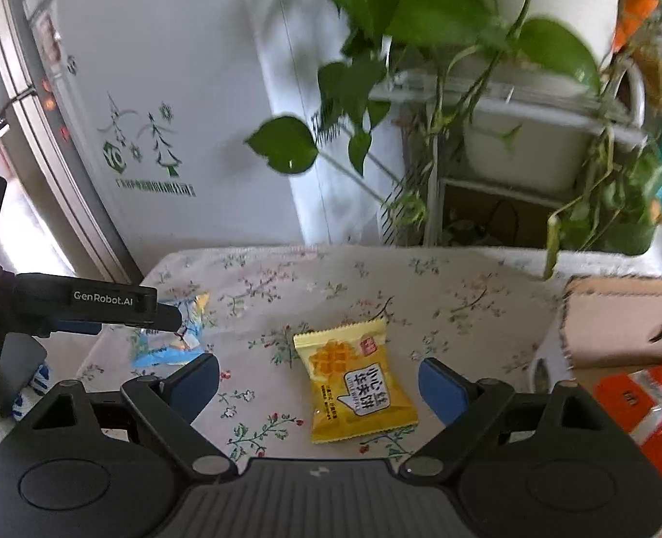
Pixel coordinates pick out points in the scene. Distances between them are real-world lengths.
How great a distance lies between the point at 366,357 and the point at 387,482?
0.19 metres

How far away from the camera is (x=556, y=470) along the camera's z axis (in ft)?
0.16

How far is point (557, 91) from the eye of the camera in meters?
0.22

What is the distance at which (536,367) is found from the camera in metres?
0.20

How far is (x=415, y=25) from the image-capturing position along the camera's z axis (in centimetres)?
16.2

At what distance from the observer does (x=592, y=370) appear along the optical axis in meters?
0.19

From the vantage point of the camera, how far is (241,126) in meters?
0.31

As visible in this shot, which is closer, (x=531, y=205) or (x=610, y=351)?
(x=610, y=351)

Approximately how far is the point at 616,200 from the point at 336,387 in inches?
10.93

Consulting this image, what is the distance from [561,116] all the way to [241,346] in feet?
1.00

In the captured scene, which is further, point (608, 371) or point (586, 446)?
point (608, 371)

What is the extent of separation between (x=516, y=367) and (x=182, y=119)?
0.39m

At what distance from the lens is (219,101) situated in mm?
297

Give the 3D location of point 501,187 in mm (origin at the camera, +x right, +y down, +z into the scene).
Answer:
(261, -126, 499)

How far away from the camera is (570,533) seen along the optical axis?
0.03 metres

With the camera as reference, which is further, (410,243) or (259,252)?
(410,243)

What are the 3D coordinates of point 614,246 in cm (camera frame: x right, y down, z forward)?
(25.2, -2.2, 24.6)

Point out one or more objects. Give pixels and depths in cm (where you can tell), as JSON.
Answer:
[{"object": "orange-red packet", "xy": [659, 406]}, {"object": "wire rack", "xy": [499, 91]}, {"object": "cardboard box", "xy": [630, 324]}, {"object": "yellow snack packet", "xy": [356, 384], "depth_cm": 22.8}]
